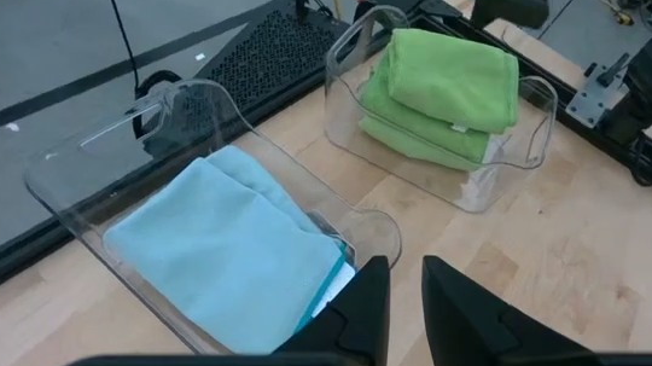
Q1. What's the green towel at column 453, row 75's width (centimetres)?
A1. 16 centimetres.

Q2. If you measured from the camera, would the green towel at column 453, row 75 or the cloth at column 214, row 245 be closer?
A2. The cloth.

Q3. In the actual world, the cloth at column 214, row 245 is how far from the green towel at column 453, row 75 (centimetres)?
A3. 33 centimetres.

